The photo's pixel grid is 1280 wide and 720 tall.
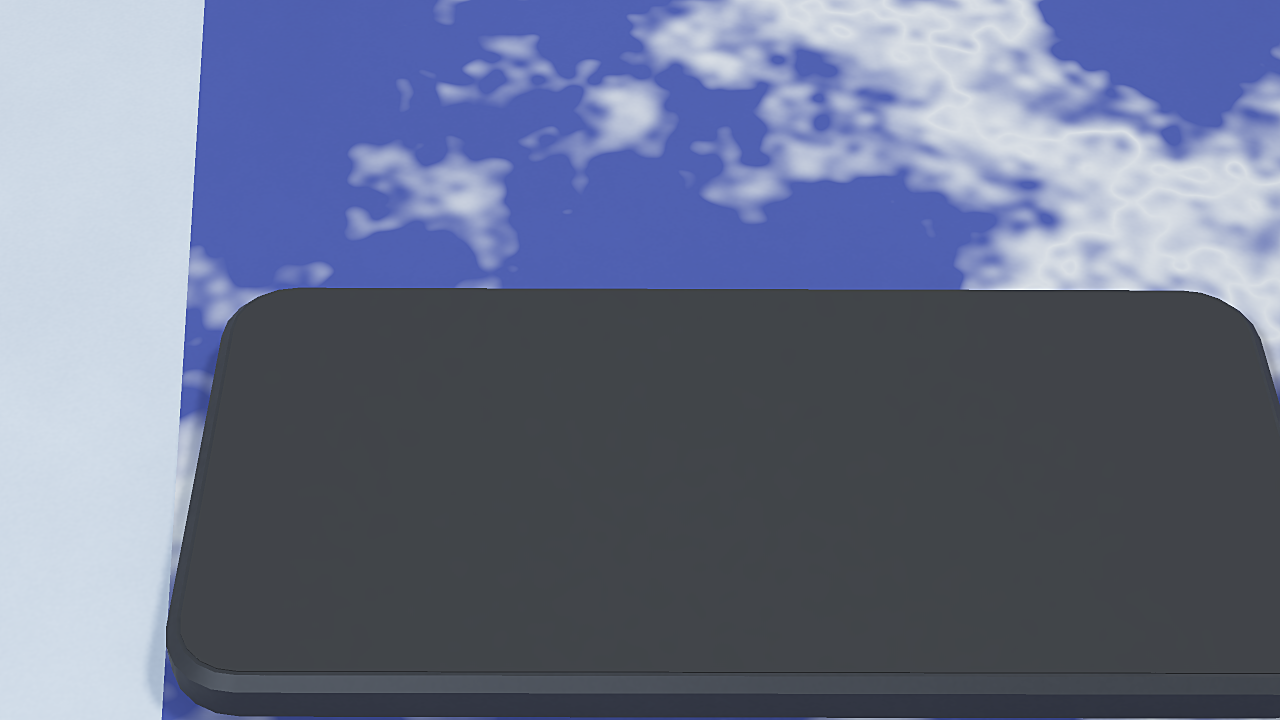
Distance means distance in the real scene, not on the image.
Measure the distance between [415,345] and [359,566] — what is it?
40 mm

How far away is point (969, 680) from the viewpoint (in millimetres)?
260

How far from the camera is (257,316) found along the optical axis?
0.303m

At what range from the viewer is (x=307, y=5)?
0.368 metres

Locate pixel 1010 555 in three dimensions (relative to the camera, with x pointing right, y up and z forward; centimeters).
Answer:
(4.7, -2.5, 27.3)

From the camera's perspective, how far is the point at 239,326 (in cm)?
30.1

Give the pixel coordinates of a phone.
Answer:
[734, 506]

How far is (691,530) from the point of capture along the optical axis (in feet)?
0.905

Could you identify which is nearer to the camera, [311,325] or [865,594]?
[865,594]

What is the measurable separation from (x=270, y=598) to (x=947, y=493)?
0.088 metres

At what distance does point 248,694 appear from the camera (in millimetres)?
260

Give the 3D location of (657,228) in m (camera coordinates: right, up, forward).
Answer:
(0.003, 0.020, 0.329)

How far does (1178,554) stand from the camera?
10.77 inches

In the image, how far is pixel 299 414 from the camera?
290mm

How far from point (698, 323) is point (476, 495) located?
4.4 centimetres

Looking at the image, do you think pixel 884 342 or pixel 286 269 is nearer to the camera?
pixel 884 342

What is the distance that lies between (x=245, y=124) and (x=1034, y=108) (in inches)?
5.04

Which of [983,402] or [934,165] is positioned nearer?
[983,402]
